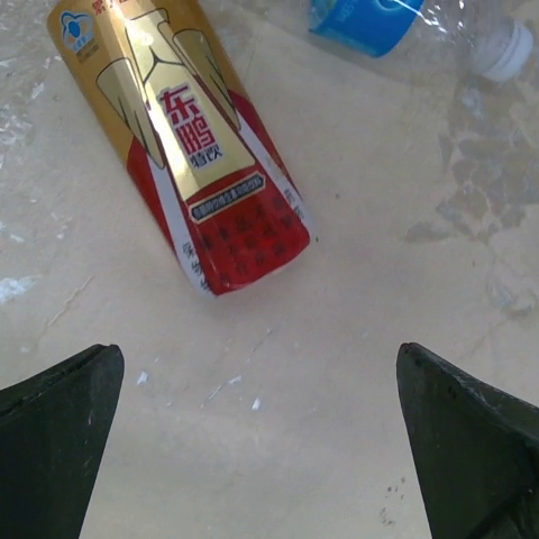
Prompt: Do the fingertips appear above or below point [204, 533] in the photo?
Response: Above.

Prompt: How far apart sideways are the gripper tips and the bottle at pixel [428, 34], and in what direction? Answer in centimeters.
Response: 9.4 centimeters right.

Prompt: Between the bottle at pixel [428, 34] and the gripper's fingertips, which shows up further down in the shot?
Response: The gripper's fingertips.

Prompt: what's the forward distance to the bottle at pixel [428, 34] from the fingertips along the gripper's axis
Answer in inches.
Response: 8.4 inches.

